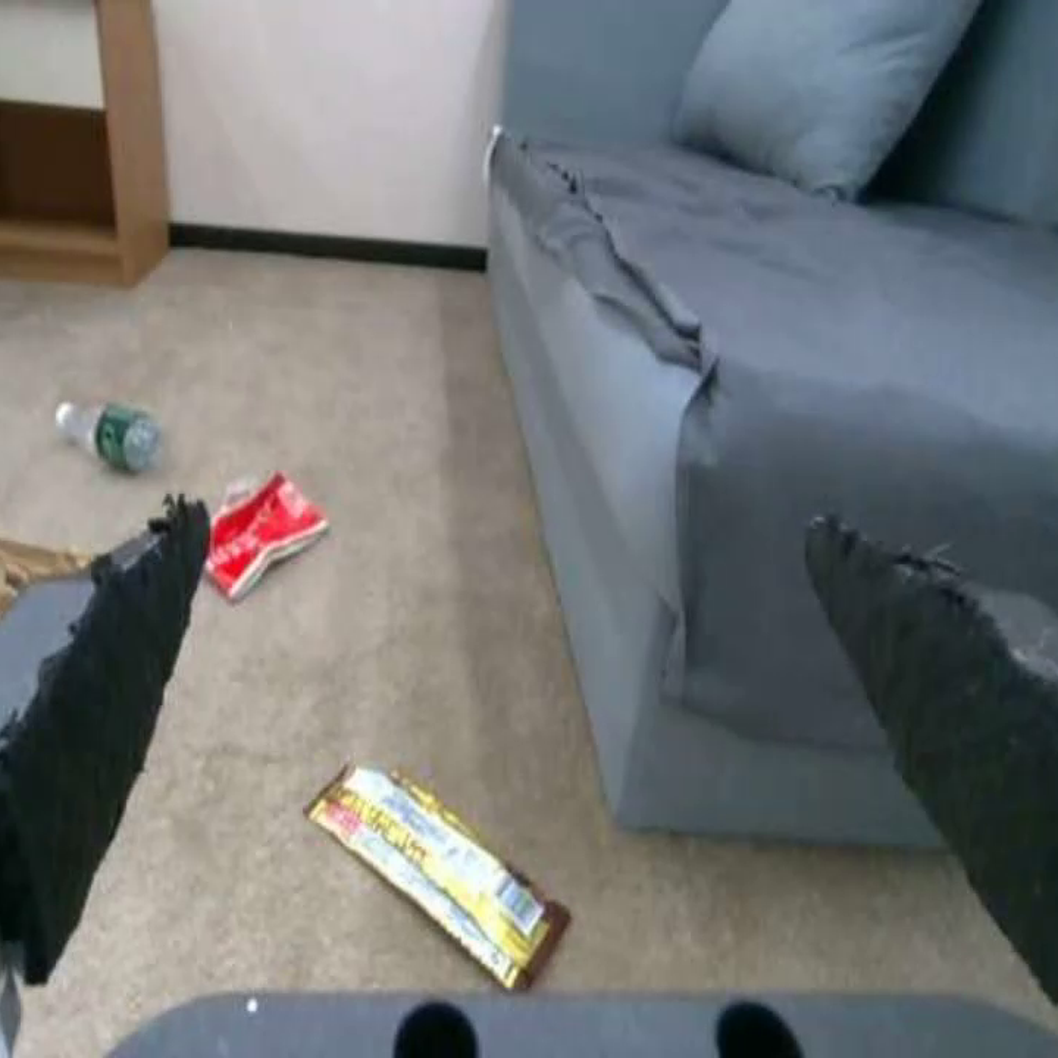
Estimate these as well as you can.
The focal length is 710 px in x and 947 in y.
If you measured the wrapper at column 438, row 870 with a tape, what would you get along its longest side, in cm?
around 20.0 centimeters
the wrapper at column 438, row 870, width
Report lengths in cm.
around 6.7 centimeters
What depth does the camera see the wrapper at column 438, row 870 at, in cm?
around 55.1 centimeters
